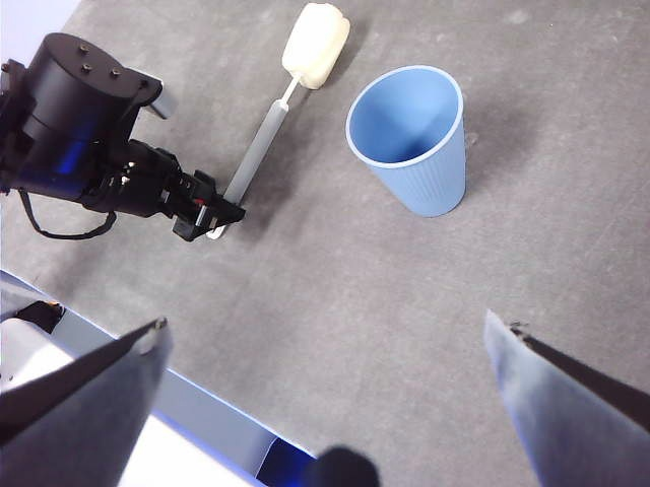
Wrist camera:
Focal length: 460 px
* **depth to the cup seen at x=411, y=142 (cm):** 39.3
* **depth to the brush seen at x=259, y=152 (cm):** 49.0
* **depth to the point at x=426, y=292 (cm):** 37.2
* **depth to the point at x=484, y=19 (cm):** 45.7
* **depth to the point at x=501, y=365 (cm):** 11.9
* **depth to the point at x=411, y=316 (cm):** 36.9
